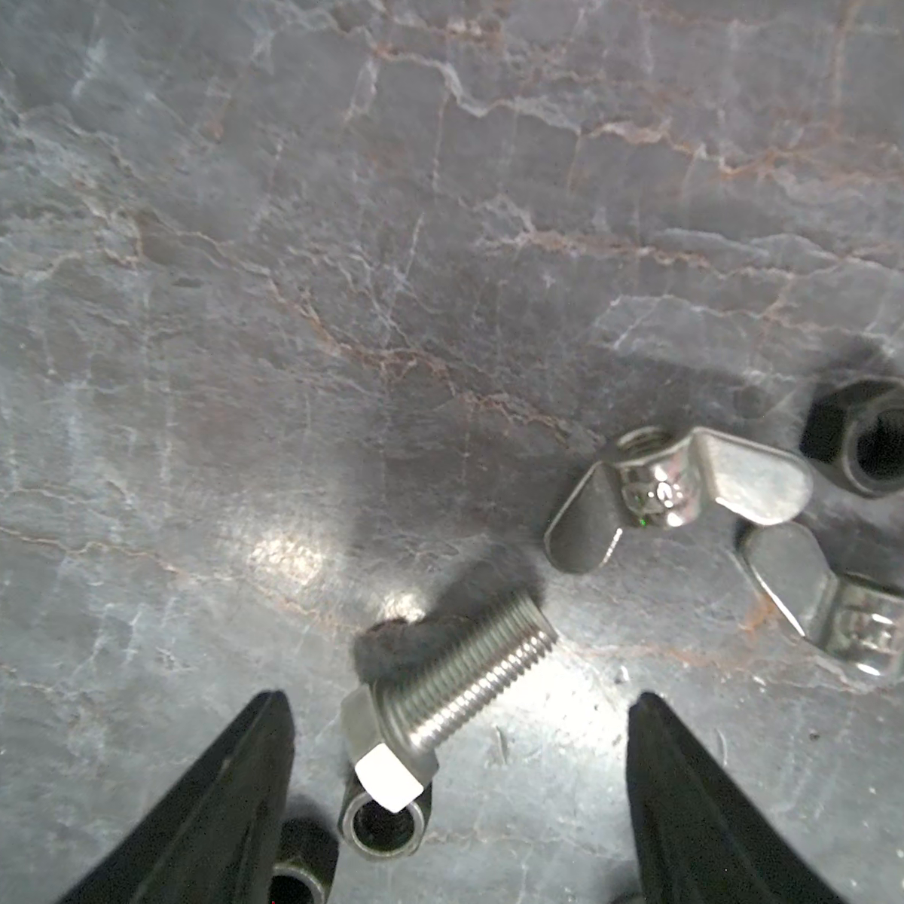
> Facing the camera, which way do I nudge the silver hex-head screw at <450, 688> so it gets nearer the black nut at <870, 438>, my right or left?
Left
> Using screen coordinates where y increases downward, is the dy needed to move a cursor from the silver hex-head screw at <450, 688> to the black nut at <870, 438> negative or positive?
Negative
